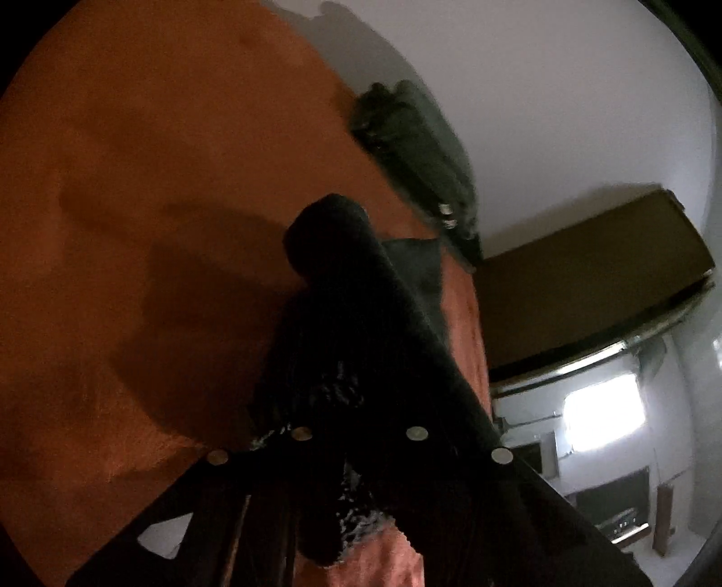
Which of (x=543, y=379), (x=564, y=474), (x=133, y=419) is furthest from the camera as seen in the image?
(x=564, y=474)

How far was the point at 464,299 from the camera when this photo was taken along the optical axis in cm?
63.5

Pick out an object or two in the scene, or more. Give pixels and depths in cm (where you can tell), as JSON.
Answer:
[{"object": "bright window", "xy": [605, 416]}, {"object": "dark garment", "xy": [343, 280]}, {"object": "orange bedspread", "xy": [158, 181], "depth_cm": 13.2}, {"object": "brown cabinet", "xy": [587, 280], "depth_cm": 91.8}]

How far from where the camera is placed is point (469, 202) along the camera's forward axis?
560mm

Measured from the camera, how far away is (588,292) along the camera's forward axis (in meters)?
0.895

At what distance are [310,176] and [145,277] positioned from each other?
205 mm

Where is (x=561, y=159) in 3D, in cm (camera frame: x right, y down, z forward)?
(80.4, -57.6, 76.7)

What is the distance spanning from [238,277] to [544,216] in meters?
1.305

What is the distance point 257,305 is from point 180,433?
0.100m

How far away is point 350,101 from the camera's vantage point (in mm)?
457

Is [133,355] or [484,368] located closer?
[133,355]

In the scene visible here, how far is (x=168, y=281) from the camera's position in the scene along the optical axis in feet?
0.436

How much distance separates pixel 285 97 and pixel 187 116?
16.7 cm

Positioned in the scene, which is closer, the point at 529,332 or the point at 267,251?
the point at 267,251

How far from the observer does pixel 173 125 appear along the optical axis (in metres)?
0.142

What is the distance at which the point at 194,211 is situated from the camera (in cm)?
15.4

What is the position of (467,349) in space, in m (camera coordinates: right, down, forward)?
(0.236, 0.094, 0.563)

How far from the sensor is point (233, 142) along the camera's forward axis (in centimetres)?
19.2
